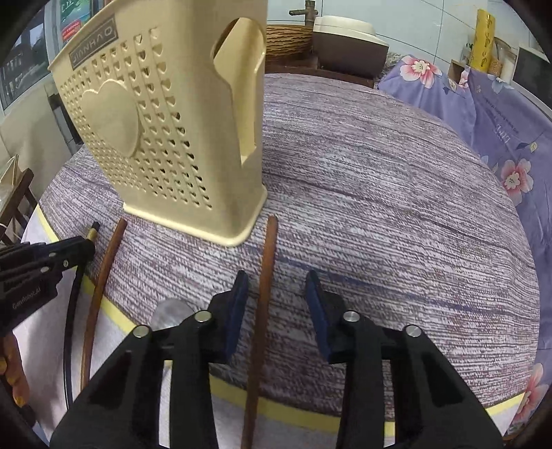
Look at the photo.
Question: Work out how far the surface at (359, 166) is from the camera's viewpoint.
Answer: Approx. 7.8 inches

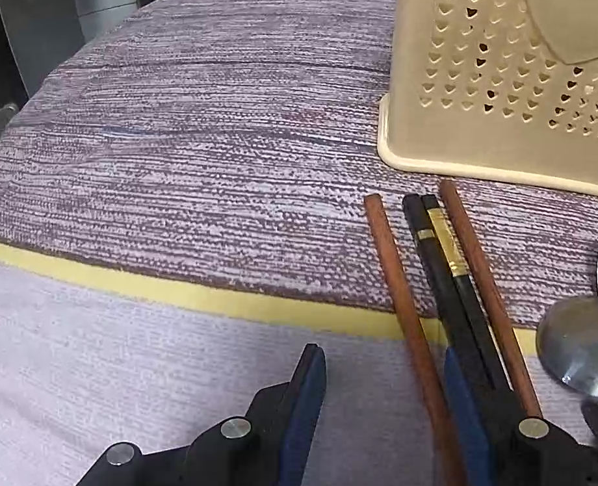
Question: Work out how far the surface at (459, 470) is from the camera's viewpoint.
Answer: Approx. 4.0 inches

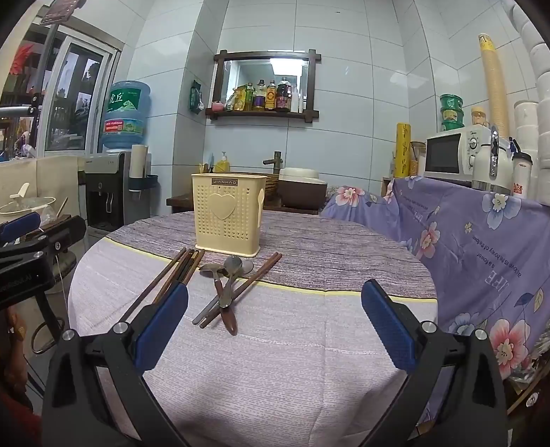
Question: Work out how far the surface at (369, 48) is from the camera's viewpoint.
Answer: Approx. 44.4 inches

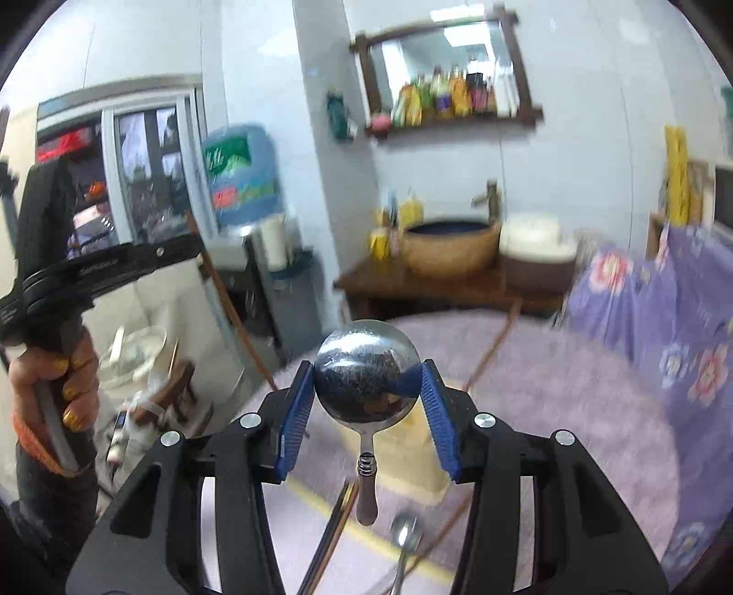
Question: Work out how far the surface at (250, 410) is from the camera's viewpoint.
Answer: Approx. 18.9 inches

